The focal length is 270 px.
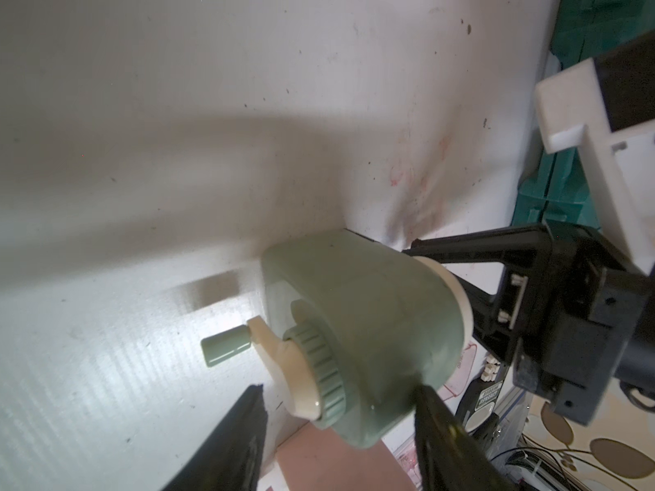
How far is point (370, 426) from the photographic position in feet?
0.28

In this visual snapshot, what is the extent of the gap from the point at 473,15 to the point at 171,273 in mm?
221

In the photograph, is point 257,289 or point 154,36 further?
point 257,289

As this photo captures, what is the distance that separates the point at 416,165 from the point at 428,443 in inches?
5.81

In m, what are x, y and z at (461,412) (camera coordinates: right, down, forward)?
(0.180, 0.210, 0.360)

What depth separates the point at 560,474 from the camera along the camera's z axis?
58.6cm

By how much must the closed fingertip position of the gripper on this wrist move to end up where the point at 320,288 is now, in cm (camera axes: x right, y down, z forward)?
(-0.7, -3.5, 0.6)

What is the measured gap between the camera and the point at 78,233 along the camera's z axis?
0.324 feet

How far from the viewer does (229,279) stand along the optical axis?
0.13 meters

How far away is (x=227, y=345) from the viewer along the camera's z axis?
11.9cm

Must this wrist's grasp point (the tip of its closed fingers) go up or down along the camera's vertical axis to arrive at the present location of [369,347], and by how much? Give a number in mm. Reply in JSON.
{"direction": "up", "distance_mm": 20}

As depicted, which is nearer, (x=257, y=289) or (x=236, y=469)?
(x=236, y=469)

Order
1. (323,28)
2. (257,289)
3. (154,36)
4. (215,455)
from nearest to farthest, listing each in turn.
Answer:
(215,455), (154,36), (323,28), (257,289)

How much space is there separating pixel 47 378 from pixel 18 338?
0.74 inches

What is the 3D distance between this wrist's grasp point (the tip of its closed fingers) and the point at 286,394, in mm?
19

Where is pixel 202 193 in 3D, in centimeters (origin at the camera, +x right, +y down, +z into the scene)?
(-5.1, -2.0, 11.6)

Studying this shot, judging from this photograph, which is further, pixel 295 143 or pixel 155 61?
pixel 295 143

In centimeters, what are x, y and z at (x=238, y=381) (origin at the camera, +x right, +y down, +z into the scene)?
(-4.9, 7.1, 15.6)

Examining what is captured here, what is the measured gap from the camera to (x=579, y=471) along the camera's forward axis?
573 mm

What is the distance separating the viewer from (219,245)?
4.98 inches

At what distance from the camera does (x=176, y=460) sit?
14.9cm

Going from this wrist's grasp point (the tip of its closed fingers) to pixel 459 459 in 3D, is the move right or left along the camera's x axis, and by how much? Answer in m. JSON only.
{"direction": "right", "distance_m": 0.026}

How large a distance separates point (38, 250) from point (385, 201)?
0.16 m

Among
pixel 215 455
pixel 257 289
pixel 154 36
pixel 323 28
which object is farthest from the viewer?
pixel 257 289

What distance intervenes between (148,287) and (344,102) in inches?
4.65

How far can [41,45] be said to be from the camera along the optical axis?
81 mm

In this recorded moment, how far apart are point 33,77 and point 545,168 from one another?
0.33 meters
